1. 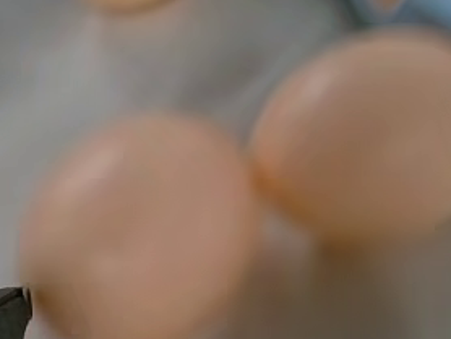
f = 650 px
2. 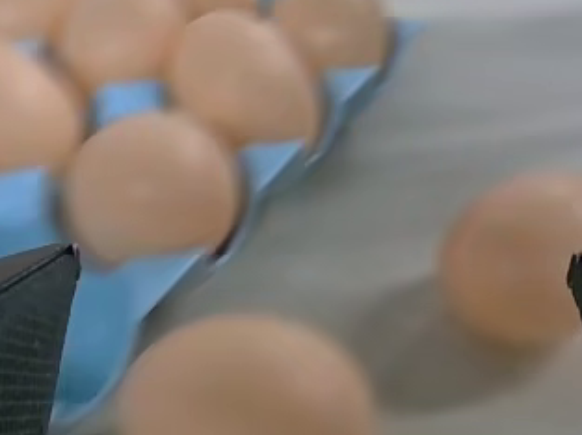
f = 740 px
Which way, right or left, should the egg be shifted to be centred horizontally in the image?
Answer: right
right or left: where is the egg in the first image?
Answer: left
